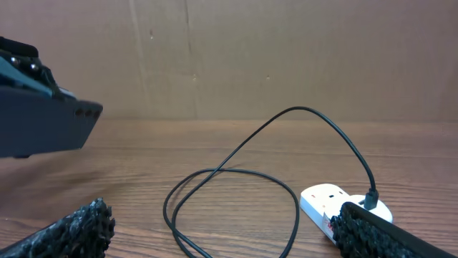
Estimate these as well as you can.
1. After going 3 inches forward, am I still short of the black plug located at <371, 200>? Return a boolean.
True
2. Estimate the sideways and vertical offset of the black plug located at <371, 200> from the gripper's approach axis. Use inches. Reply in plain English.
The in-plane displacement from the gripper axis to the black plug located at <371, 200> amounts to 6.2 inches right and 4.1 inches down.
